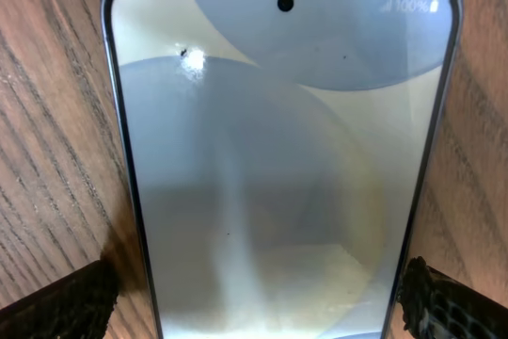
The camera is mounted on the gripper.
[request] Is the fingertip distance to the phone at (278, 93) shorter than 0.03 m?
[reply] No.
